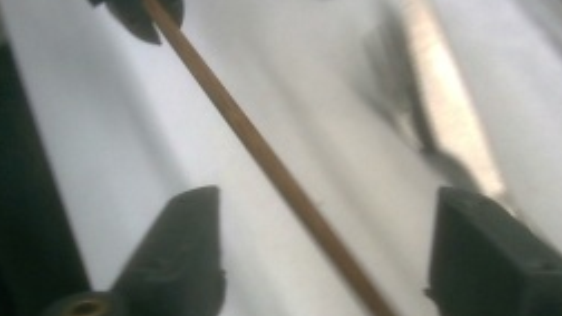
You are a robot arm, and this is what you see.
In this image, the depth of the knife seen at (447, 112) is roughly 21.0 cm.
In this image, the depth of the spot at (340, 136) is roughly 22.2 cm.
In this image, the depth of the spot at (293, 239) is roughly 20.2 cm.
In this image, the depth of the spot at (70, 179) is roughly 21.3 cm.
In this image, the depth of the spot at (335, 156) is roughly 21.7 cm.
